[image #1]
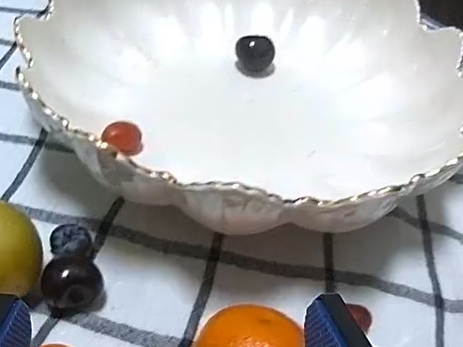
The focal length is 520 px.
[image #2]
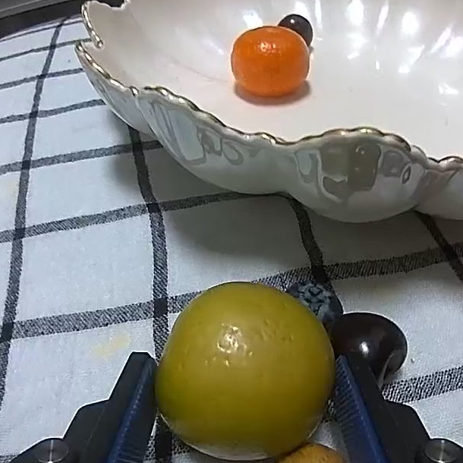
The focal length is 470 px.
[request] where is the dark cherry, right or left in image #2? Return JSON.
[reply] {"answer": "right"}
